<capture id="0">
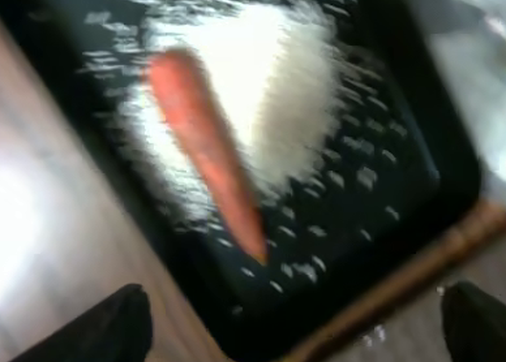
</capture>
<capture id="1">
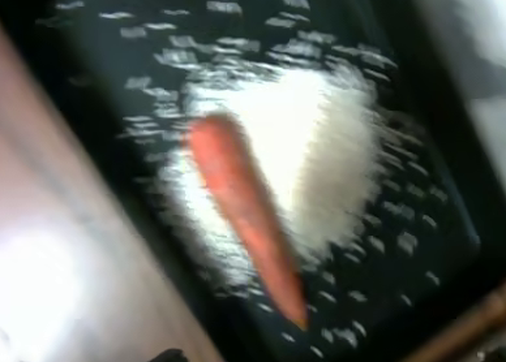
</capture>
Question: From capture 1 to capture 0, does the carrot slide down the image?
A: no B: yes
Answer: A

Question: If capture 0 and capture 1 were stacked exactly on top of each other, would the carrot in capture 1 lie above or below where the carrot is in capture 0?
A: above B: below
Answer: B

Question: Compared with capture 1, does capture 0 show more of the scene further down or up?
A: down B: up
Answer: A

